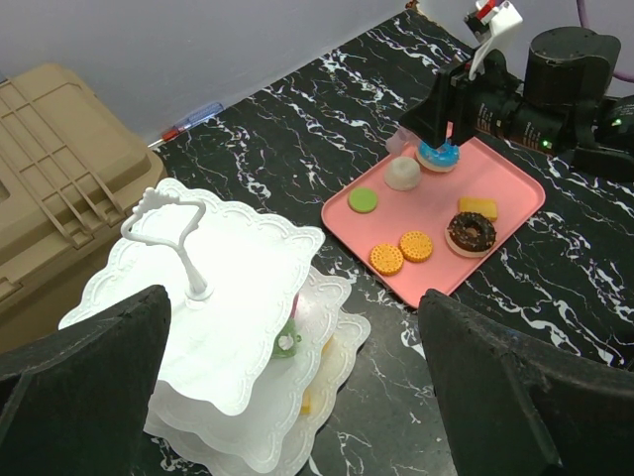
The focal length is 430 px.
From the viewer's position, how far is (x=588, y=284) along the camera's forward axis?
0.614m

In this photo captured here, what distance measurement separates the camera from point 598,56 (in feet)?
1.238

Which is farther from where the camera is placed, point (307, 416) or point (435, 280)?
point (435, 280)

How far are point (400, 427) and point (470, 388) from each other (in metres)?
0.450

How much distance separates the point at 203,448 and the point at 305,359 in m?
0.178

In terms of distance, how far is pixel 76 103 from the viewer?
460 mm

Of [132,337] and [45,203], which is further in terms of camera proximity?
[45,203]

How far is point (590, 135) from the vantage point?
0.420 m

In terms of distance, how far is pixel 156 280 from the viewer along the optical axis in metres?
0.316

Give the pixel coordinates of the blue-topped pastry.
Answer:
(435, 158)

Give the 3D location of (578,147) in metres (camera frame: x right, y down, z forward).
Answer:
(0.255, -0.088, 0.426)

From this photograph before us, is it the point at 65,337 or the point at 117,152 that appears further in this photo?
the point at 117,152

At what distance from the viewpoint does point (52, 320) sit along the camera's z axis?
479 mm

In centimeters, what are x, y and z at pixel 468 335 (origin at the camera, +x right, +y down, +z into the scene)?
(3.7, 2.4, 10.7)

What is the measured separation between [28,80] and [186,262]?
0.367 meters

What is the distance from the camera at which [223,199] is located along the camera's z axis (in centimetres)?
66.2

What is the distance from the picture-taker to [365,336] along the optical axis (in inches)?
21.12

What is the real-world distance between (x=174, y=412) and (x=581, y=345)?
1.677ft
